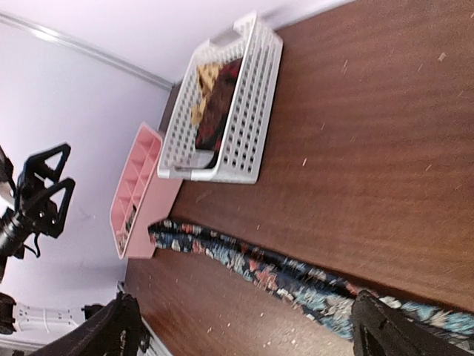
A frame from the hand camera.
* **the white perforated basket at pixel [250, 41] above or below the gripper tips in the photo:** above
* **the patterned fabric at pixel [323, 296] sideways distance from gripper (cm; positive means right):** 8.4
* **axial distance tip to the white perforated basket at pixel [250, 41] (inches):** 13.7
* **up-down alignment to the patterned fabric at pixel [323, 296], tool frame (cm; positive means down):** 12.0
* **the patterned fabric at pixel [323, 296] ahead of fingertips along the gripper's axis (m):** 0.101
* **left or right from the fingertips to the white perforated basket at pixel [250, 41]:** right
